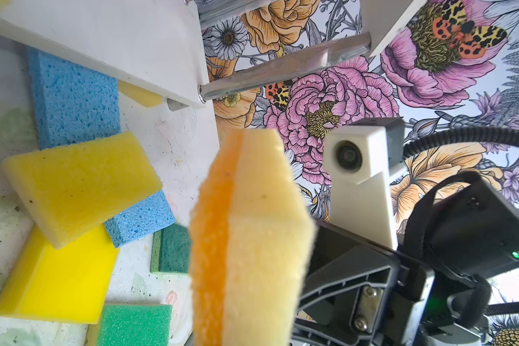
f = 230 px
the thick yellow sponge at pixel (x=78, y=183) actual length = 114 mm
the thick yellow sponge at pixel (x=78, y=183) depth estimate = 190 mm
